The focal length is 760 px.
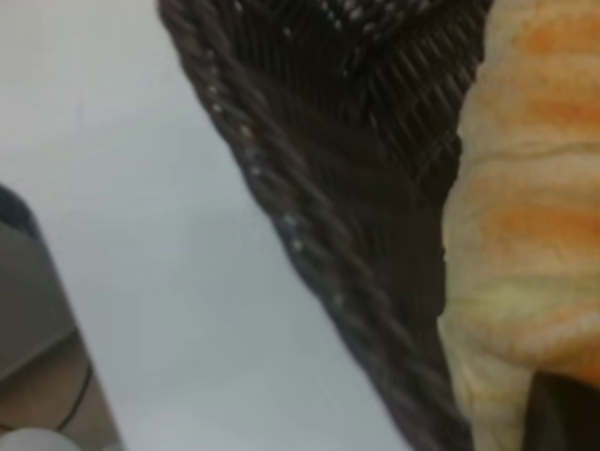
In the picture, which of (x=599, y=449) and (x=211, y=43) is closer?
(x=599, y=449)

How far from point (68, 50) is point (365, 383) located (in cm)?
20.5

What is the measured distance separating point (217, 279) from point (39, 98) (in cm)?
12.7

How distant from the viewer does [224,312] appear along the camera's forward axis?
29.5cm

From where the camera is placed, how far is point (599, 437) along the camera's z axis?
98 millimetres

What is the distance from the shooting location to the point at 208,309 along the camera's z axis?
29.7 centimetres

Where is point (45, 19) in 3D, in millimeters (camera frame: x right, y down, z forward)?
(-119, -97, 364)

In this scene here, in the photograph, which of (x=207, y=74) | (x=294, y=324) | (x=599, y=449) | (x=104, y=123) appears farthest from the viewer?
(x=104, y=123)

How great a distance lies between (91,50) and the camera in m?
0.35

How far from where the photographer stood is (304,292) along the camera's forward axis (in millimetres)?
289

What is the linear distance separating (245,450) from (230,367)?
0.101 ft

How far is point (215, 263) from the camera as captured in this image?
30.2 cm

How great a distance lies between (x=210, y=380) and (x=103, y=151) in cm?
11.3

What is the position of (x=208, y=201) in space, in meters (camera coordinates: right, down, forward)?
(-0.037, -0.010, 0.311)

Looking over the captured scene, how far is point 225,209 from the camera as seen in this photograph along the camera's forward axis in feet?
1.01

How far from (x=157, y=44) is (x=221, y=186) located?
0.08 meters

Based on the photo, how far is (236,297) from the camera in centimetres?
29.6

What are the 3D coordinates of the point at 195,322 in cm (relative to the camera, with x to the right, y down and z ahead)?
(-4.1, 3.8, 29.7)

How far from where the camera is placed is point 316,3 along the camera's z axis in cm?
26.9

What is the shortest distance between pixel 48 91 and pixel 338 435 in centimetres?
20.3

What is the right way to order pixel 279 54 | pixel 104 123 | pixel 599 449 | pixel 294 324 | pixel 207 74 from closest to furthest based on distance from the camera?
pixel 599 449 < pixel 207 74 < pixel 279 54 < pixel 294 324 < pixel 104 123

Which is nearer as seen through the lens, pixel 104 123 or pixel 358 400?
pixel 358 400

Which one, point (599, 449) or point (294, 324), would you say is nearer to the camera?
point (599, 449)
